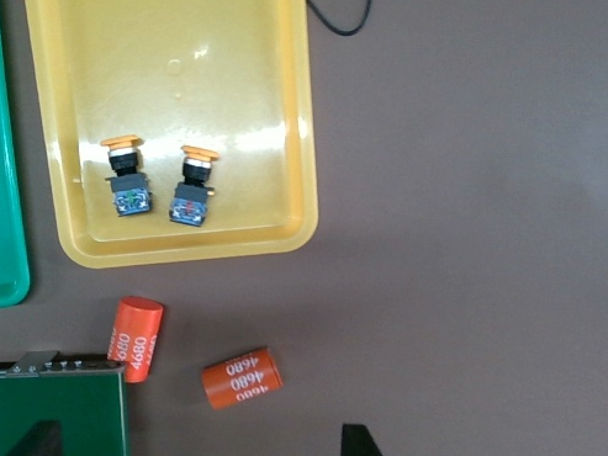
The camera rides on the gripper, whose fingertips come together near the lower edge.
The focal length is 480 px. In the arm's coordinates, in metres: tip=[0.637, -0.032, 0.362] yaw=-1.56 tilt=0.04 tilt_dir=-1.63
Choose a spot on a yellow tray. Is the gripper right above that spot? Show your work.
Yellow tray: at (174, 38)
Spot straight below the gripper: (210, 277)
Gap right in the picture ~ -0.031 m
Gap up in the picture ~ 0.248 m
Picture right, in the arm's axes = (cos(yaw), sin(yaw)) = (cos(-1.56), sin(-1.56)) = (0.011, -1.000)
Picture up, in the arm's axes = (-sin(yaw), cos(yaw)) = (1.000, 0.011)
Move = gap right * picture right + gap up * picture up = -0.031 * (0.011, -1.000) + 0.248 * (1.000, 0.011) = (0.248, 0.034) m
Goal = tip + move = (0.637, -0.032) + (0.248, 0.034) = (0.885, 0.002) m
Distance to move = sqrt(0.248**2 + 0.034**2) = 0.250 m
Lined up (within 0.02 m)? 0.250 >= 0.02, so no
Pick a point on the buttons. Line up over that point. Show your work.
Buttons: at (126, 178)
Spot straight below the gripper: (210, 277)
Gap right in the picture ~ -0.082 m
Gap up in the picture ~ 0.108 m
Picture right, in the arm's axes = (cos(yaw), sin(yaw)) = (cos(-1.56), sin(-1.56)) = (0.011, -1.000)
Picture up, in the arm's axes = (-sin(yaw), cos(yaw)) = (1.000, 0.011)
Move = gap right * picture right + gap up * picture up = -0.082 * (0.011, -1.000) + 0.108 * (1.000, 0.011) = (0.107, 0.083) m
Goal = tip + move = (0.637, -0.032) + (0.107, 0.083) = (0.744, 0.051) m
Distance to move = sqrt(0.107**2 + 0.083**2) = 0.135 m
Lined up before moving (within 0.02 m)? 0.135 >= 0.02, so no
